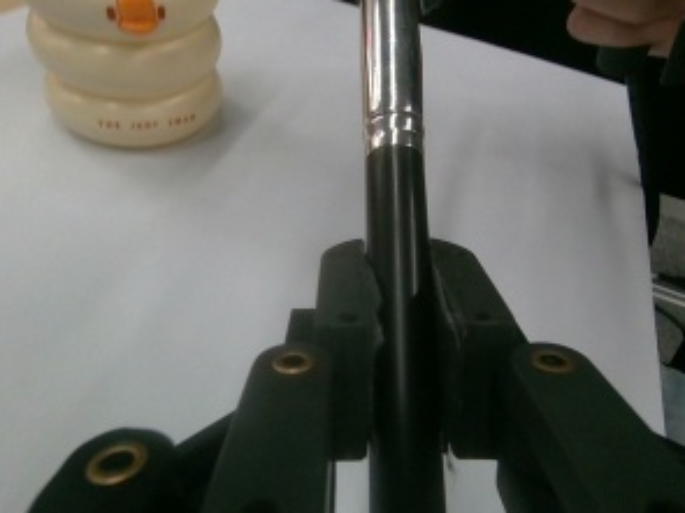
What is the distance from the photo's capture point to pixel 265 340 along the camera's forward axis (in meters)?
0.221

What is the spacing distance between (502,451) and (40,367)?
19.1 centimetres

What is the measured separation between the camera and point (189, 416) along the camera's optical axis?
19.2cm

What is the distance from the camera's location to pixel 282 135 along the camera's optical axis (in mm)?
331

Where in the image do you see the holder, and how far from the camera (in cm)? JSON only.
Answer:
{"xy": [126, 52], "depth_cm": 25.4}

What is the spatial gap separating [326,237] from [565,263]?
138mm

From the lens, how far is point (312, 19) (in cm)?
46.8

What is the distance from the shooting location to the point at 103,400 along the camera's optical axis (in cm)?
19.1

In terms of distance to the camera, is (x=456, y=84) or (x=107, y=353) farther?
(x=456, y=84)

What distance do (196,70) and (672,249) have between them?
1.491 metres

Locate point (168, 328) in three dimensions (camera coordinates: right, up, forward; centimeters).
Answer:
(-7.5, -3.1, 21.8)

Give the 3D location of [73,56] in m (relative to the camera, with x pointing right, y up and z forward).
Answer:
(-0.136, 0.101, 0.253)

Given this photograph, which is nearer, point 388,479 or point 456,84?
point 388,479

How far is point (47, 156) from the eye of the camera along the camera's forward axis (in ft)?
0.924

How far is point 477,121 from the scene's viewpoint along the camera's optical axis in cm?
38.3

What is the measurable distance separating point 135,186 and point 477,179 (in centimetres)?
20.9

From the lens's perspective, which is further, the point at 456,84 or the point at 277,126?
the point at 456,84

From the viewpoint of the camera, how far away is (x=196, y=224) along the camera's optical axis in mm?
263
